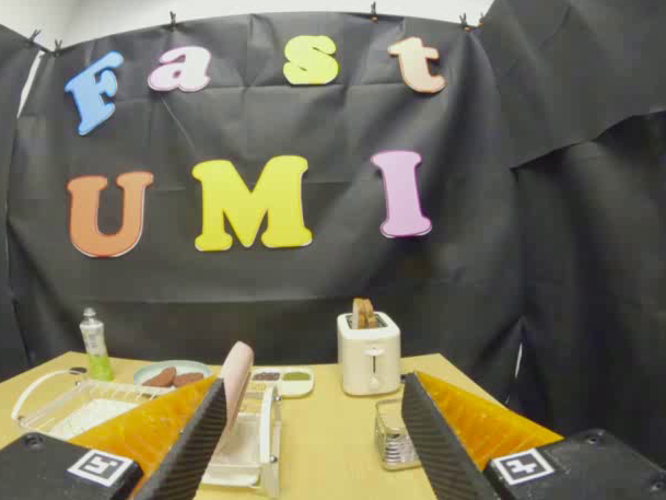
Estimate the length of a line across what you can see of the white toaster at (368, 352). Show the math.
True size ≈ 12.6 cm
Edge pixels: (337, 354), (399, 351)
Size in the image = √((399 - 337)² + (354 - 351)²) = 62 px
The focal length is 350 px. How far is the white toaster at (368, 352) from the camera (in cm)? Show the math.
Depth = focal length · true size / size in the image = 350 · 12.6 / 62 = 71.1 cm
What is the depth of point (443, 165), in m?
1.056
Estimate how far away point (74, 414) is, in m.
0.460
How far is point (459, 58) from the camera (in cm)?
108.0
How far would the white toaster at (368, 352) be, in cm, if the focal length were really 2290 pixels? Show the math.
Depth = focal length · true size / size in the image = 2290 · 12.6 / 62 = 465.4 cm
